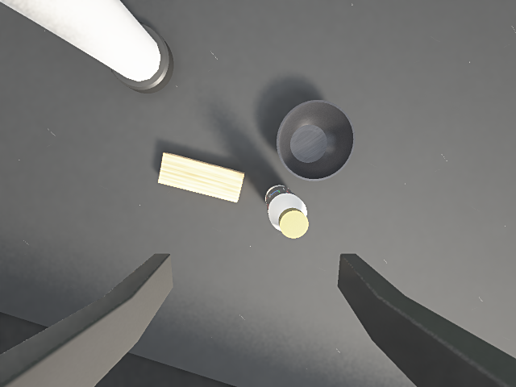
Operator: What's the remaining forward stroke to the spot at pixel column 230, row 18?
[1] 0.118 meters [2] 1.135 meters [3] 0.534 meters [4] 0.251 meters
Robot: 4
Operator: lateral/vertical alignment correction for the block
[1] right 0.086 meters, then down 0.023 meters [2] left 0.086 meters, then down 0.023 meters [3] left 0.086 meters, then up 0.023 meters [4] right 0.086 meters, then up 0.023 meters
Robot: 3
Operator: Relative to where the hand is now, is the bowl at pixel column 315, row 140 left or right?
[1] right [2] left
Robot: 1
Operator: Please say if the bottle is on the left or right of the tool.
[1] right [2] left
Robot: 1
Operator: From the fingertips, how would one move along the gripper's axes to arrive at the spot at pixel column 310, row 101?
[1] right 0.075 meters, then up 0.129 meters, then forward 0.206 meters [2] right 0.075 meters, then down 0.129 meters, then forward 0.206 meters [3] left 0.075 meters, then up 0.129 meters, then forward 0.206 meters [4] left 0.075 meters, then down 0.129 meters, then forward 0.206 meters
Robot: 1
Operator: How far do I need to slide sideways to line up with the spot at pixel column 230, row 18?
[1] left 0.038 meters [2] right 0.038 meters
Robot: 1
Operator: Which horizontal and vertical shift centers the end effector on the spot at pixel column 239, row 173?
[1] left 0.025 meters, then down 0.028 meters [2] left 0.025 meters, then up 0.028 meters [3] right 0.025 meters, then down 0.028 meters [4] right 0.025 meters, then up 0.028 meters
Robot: 2
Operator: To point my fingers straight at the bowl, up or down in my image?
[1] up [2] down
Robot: 1
